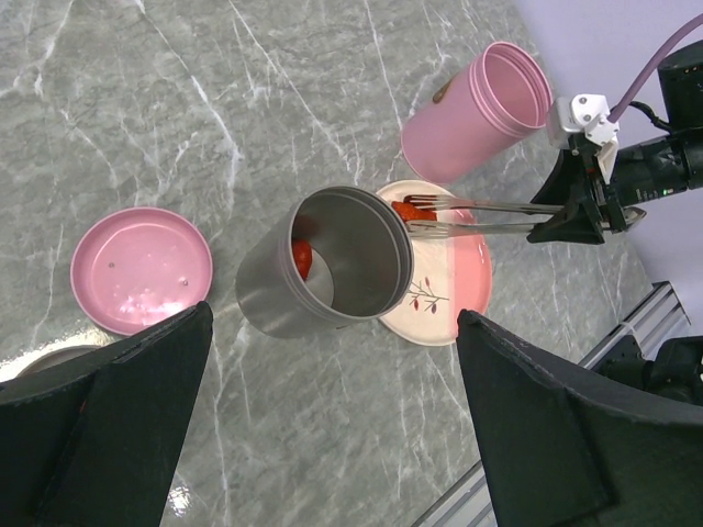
The pink lid at (141, 269) from the steel cylinder at (331, 276), distance?
a. 386 millimetres
b. 186 millimetres
b. 186 millimetres
The pink cup-shaped sleeve at (477, 97) from the point at (654, 435), distance?
a. 324 millimetres
b. 646 millimetres
c. 458 millimetres
c. 458 millimetres
The point at (79, 108) from the point at (399, 288), distance?
a. 342 millimetres
b. 197 millimetres
a. 342 millimetres
The point at (56, 484) from the point at (31, 134), distance?
a. 198 millimetres
b. 410 millimetres
c. 96 millimetres
b. 410 millimetres
The point at (424, 365) from the point at (357, 93), distance?
a. 354 millimetres
b. 148 millimetres
c. 548 millimetres
d. 229 millimetres
a. 354 millimetres
Need the camera-distance difference: the pink cup-shaped sleeve at (477, 97) minus the pink lid at (141, 269).
a. 318 millimetres
b. 115 millimetres
c. 191 millimetres
d. 69 millimetres
d. 69 millimetres
Does the steel cylinder at (331, 276) or the point at (357, 93) sit farther from the camera?
a. the steel cylinder at (331, 276)
b. the point at (357, 93)
b. the point at (357, 93)
Need to know if the point at (79, 108) is further from the camera than the point at (654, 435).
a. Yes
b. No
a. Yes
